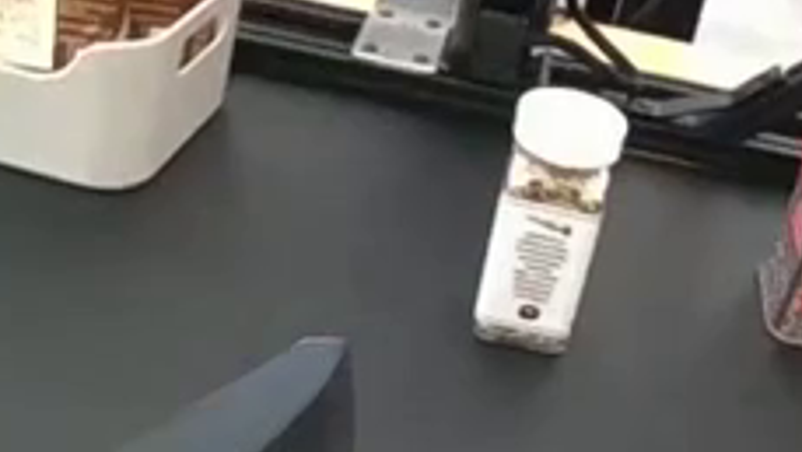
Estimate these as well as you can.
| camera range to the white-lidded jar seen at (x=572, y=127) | 45.9 cm |
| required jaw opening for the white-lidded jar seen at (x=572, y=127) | 4.1 cm |
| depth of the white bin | 50.9 cm |
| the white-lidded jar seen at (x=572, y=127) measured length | 11.1 cm |
